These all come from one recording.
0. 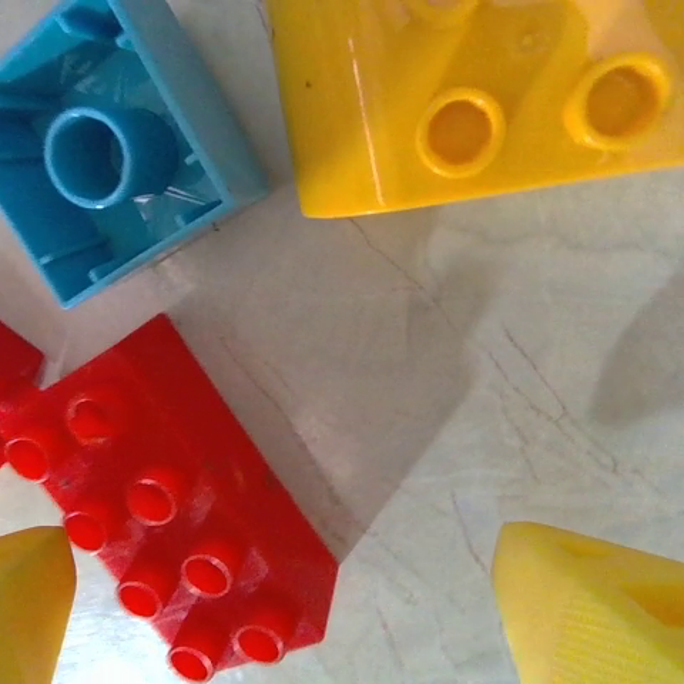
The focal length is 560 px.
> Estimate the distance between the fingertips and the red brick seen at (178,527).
Roughly 1.8 centimeters.
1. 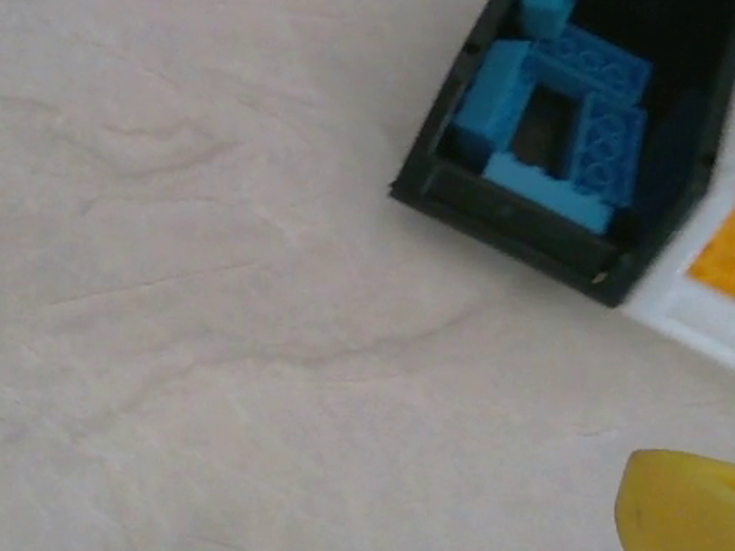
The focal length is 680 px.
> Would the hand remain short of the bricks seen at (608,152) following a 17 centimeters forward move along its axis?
yes
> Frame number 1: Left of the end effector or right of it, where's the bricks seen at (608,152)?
My answer: right.
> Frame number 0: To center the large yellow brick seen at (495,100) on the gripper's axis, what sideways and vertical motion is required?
Translate 2.3 centimeters to the right and 6.9 centimeters up.
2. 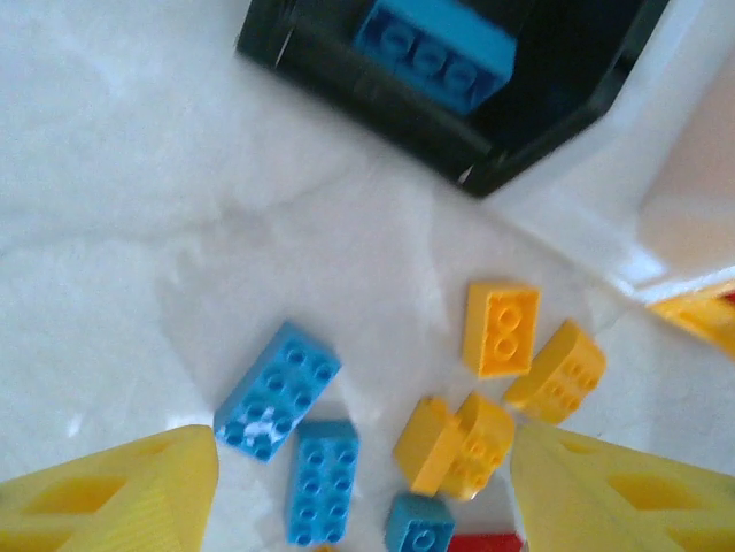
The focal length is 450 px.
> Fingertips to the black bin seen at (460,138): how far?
13.3 centimeters from the fingertips.
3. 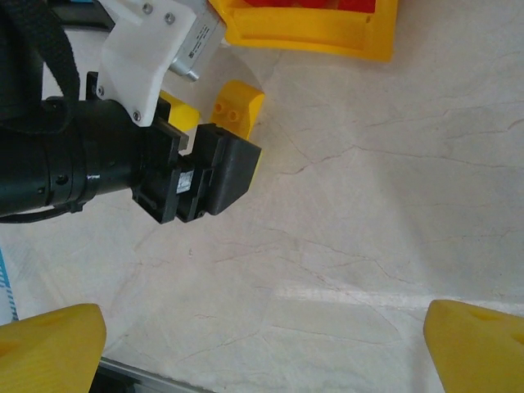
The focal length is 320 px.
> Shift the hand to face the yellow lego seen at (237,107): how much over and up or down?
1.9 centimeters to the left and 2.3 centimeters up should do it.
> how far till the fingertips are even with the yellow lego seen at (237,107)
19.7 centimeters.
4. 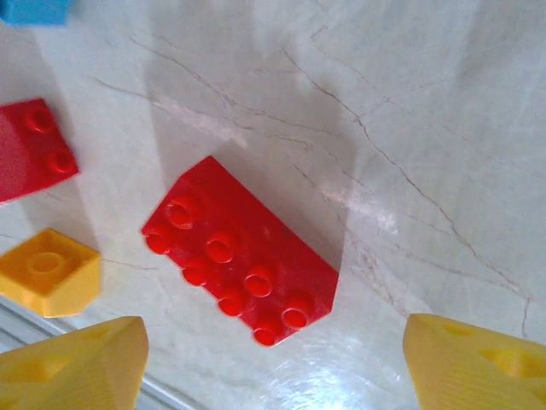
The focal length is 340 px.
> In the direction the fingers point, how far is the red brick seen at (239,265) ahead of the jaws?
That'd be 2.0 centimeters.
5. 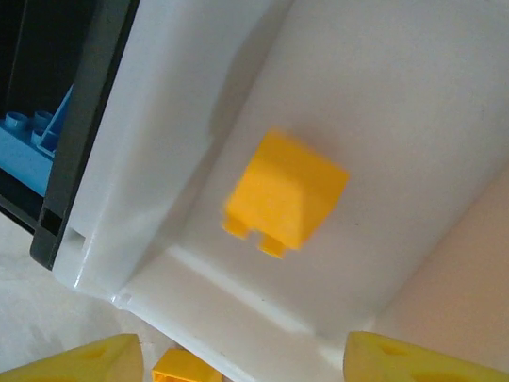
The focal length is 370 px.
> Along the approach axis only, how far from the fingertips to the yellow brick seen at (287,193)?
Still 5.4 centimeters.
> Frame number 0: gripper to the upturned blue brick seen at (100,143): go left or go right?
Going by the photo, left.
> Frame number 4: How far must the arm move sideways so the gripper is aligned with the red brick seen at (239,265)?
About 1.1 centimeters to the left, I think.
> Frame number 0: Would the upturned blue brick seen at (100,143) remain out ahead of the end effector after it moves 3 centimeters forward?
no
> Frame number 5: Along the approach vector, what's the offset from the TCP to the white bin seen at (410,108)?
About 7.4 centimeters.
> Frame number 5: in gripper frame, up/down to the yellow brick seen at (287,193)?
2.0 centimeters up.
